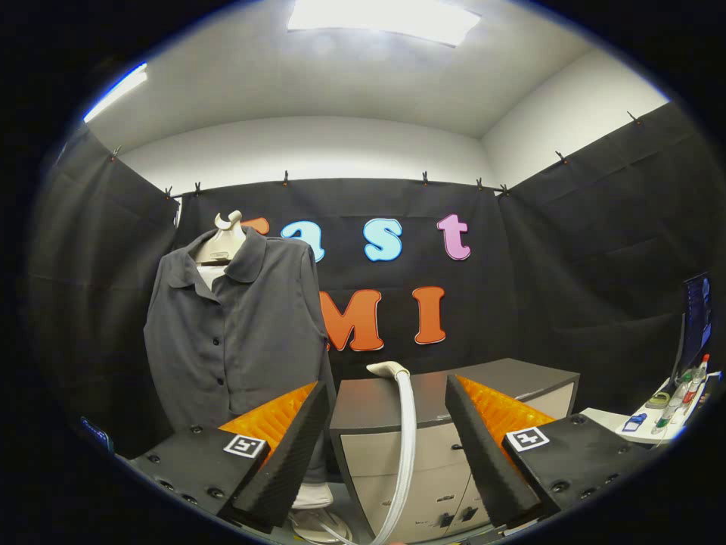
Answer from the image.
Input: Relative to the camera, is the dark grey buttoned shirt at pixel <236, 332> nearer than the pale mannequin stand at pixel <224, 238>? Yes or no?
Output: Yes
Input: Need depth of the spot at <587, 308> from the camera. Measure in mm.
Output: Roughly 740mm.
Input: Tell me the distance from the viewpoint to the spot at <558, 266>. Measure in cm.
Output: The spot at <558, 266> sits about 92.5cm away.
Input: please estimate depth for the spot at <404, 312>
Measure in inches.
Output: About 45.3in from the camera.
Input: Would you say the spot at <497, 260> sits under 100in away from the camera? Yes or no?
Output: Yes
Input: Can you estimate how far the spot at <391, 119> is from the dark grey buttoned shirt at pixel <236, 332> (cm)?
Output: My estimate is 268.4cm.
